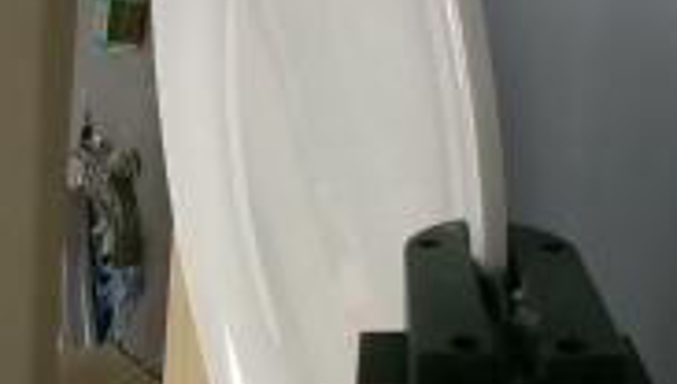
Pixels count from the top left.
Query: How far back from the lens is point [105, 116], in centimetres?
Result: 211.1 centimetres
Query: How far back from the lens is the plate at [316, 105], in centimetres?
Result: 19.8 centimetres
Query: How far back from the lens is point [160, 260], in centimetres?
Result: 182.6 centimetres
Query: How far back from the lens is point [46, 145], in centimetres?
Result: 138.1 centimetres
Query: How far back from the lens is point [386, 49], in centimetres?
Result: 16.9 centimetres
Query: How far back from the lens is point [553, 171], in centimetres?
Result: 16.1 centimetres
